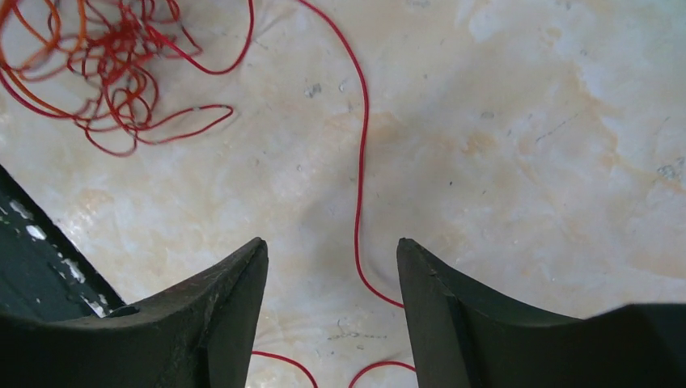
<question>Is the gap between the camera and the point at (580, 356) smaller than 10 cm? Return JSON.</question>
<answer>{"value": true}</answer>
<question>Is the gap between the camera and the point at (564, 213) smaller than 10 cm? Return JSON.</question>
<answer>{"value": false}</answer>
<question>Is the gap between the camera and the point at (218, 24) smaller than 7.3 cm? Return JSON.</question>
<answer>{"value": false}</answer>
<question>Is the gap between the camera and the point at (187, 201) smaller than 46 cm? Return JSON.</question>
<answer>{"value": true}</answer>
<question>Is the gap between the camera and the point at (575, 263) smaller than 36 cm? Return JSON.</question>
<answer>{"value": true}</answer>
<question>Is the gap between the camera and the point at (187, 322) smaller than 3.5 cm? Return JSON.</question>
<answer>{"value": false}</answer>
